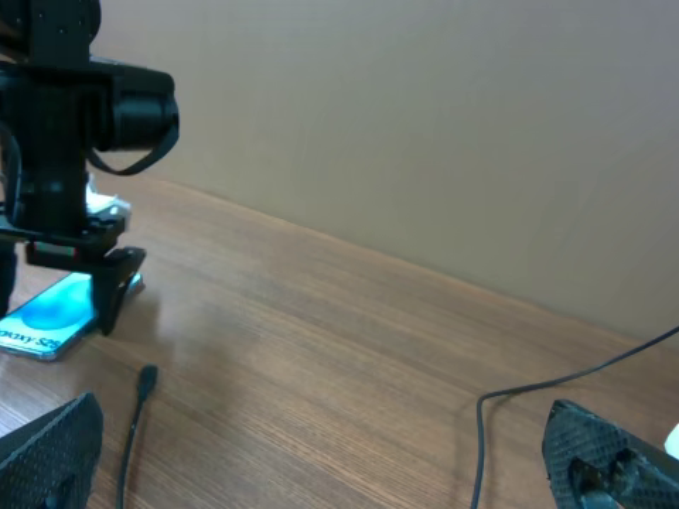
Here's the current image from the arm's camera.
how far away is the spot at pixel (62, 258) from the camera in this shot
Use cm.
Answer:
It's roughly 33.1 centimetres from the lens.
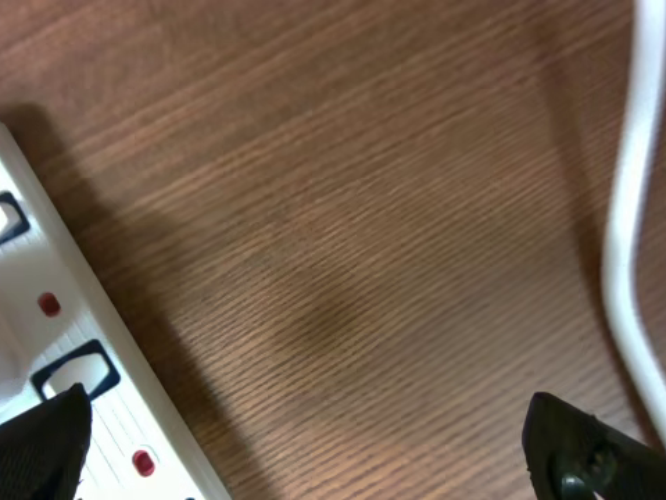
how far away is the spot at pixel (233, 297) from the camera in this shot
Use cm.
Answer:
It's roughly 15.2 centimetres from the lens.
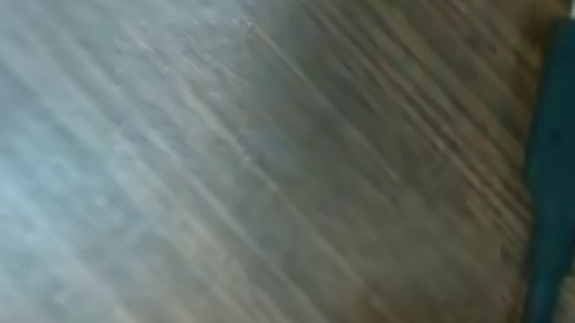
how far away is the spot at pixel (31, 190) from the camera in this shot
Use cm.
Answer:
It's roughly 12.4 centimetres from the lens.
